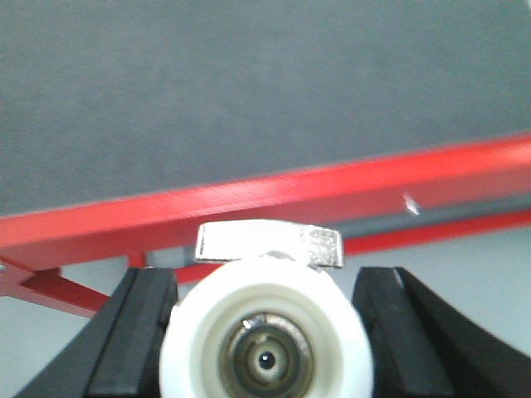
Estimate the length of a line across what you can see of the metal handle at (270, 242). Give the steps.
True span ≈ 4.2 cm
Endpoints: (197, 239), (343, 245)
Apparent span = sqrt((343 - 197)^2 + (245 - 239)^2) = 146 px
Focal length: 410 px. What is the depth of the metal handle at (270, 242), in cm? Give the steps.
Distance from the camera = focal length * true span / apparent span = 410 * 4.2 / 146 = 11.8 cm
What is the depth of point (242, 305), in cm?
9.0
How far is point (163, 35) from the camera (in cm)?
55.8
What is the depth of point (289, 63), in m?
0.52
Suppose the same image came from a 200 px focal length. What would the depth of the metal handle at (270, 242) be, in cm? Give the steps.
Distance from the camera = focal length * true span / apparent span = 200 * 4.2 / 146 = 5.8 cm
